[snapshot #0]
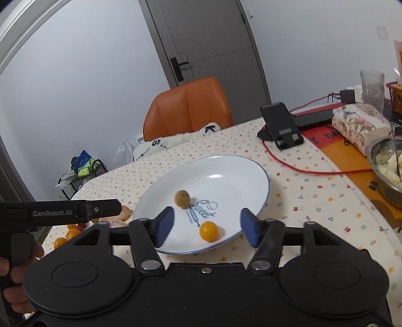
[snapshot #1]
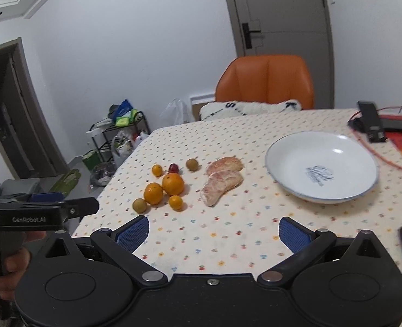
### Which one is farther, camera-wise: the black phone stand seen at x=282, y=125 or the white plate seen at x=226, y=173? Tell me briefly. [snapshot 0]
It would be the black phone stand.

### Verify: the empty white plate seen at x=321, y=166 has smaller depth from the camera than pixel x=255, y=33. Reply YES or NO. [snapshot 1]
YES

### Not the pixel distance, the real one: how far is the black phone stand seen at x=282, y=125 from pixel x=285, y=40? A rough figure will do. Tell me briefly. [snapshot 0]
About 1.03 meters, straight-line.

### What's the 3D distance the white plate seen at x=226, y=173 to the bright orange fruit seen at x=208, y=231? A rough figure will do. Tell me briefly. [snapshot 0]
Roughly 0.13 meters.

